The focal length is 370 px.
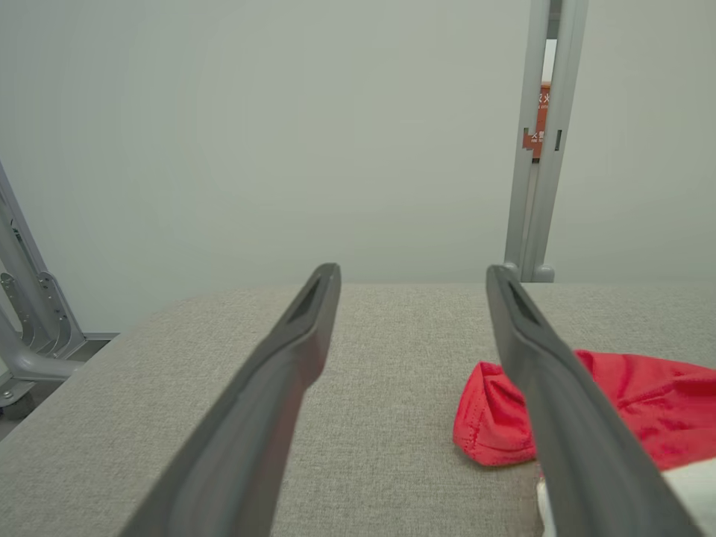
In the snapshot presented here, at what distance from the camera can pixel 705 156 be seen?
21.17 inches

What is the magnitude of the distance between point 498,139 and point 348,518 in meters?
0.590

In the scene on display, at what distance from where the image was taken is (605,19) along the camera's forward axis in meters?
0.483

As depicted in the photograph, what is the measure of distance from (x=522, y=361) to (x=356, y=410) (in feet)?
0.672

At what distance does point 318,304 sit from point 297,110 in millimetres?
611

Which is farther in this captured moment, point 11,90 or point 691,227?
point 11,90

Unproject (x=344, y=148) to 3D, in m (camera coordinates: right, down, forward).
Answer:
(-0.022, -0.214, 0.643)

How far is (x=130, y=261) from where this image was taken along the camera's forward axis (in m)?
0.810

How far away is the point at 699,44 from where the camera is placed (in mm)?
471

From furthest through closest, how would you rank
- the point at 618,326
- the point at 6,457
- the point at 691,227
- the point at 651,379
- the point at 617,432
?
the point at 691,227
the point at 618,326
the point at 6,457
the point at 651,379
the point at 617,432

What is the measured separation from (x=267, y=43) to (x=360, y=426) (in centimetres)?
59.1

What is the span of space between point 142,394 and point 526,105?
64.1 cm

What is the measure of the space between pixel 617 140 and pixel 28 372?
1215 millimetres

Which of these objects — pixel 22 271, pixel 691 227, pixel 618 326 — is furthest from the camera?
pixel 22 271

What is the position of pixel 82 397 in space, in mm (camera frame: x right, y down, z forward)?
(-228, 107, 326)

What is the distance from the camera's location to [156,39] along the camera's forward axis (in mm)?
601

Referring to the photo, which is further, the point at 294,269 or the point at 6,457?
the point at 294,269

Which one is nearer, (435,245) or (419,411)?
(419,411)

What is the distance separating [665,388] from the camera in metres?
0.203

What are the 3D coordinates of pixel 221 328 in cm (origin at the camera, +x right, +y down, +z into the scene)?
(-13.5, 5.9, 38.2)

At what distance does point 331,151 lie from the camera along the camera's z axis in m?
0.648

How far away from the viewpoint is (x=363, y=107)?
607 mm

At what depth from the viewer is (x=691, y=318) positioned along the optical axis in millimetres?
313
